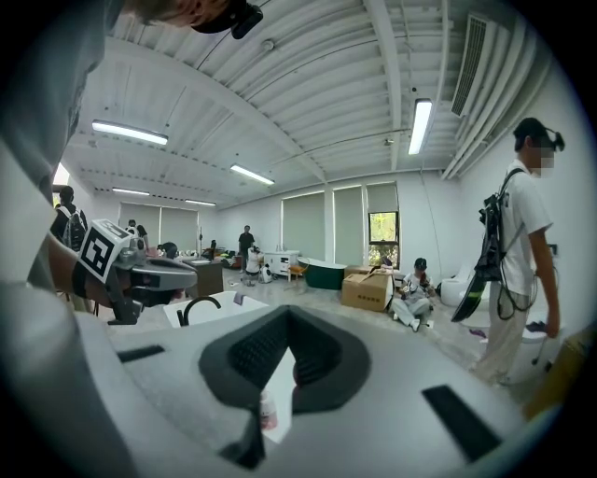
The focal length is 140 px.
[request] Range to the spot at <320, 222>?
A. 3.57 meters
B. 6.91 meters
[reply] A
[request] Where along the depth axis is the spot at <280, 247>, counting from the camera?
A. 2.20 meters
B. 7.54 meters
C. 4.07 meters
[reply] C
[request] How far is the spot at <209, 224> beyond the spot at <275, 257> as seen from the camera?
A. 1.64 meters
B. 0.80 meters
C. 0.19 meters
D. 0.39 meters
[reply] A
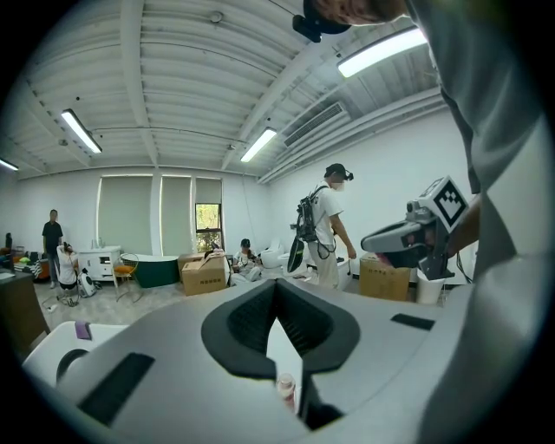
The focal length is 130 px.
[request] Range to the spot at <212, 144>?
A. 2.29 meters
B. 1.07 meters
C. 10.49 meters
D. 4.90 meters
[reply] A
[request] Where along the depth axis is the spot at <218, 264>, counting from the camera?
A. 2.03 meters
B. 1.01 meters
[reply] A
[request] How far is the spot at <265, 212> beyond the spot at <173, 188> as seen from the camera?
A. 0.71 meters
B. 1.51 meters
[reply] B
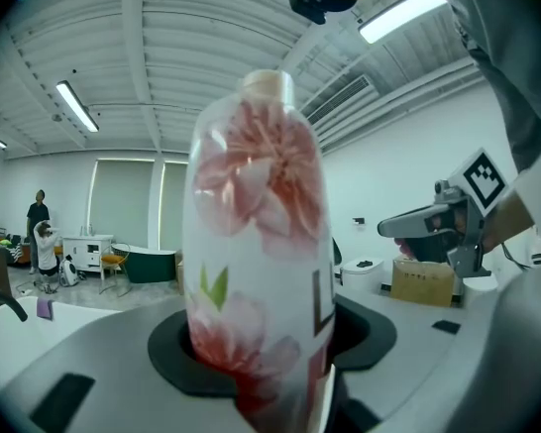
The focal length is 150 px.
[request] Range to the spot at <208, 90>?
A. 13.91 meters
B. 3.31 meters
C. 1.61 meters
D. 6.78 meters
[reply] C
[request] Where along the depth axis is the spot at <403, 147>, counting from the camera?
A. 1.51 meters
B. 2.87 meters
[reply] A
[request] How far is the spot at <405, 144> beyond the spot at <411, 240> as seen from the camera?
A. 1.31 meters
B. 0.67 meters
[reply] A
